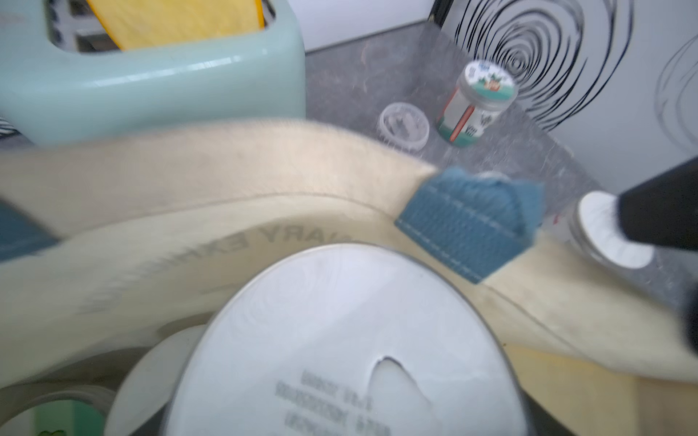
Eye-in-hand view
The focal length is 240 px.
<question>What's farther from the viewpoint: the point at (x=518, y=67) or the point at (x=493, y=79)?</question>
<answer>the point at (x=518, y=67)</answer>
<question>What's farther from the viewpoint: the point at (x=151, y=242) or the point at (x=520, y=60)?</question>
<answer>the point at (x=520, y=60)</answer>
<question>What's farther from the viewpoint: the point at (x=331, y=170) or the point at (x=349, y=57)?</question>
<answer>the point at (x=349, y=57)</answer>
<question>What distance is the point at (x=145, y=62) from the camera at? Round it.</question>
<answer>0.16 m</answer>
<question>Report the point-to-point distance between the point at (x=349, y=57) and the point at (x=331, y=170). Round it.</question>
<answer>0.45 m</answer>
